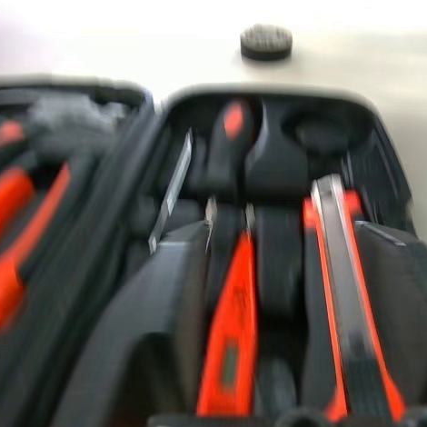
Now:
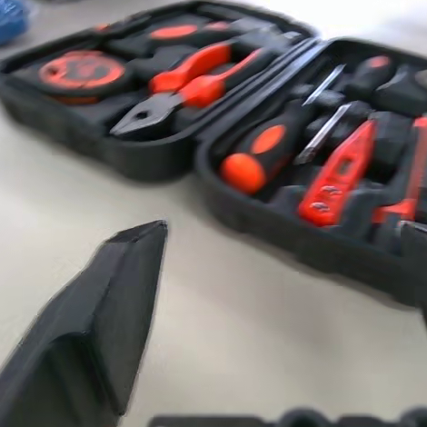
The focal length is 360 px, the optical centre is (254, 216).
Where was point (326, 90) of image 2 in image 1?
[177, 199]
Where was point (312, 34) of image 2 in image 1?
[141, 97]
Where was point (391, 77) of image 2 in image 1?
[255, 138]
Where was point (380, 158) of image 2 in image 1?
[273, 306]
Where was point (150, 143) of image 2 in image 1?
out of view
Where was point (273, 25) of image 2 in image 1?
[85, 99]
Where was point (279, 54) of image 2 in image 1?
[102, 152]
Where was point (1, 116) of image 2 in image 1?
out of view
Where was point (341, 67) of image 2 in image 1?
[188, 143]
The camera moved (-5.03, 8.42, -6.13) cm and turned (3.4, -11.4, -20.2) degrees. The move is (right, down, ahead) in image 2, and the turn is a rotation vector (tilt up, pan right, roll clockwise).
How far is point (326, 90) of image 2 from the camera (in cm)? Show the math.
In image 1: (177, 199)
Lens distortion: small
With the camera's turn undone = (177, 199) rotated by (-3.4, 11.4, 20.2) degrees = (255, 208)
Disparity in y = 208 - 90 = 118 px
Pixels from centre = 208 - 216 = -8 px
Depth = (focal length × move down - pixels from centre × move ahead) / disparity = (360 × 8.42 - (-8) × (-6.13)) / 118 = (3031.2 - 49.04) / 118 = 2982.16 / 118 = 25.3 cm
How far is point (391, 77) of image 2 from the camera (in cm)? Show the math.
In image 1: (255, 138)
Lens distortion: small
With the camera's turn undone = (255, 138) rotated by (-3.4, 11.4, 20.2) degrees = (350, 176)
Disparity in y = 176 - 77 = 99 px
Pixels from centre = 176 - 216 = -40 px
Depth = (focal length × move down - pixels from centre × move ahead) / disparity = (360 × 8.42 - (-40) × (-6.13)) / 99 = (3031.2 - 245.2) / 99 = 2786 / 99 = 28.1 cm
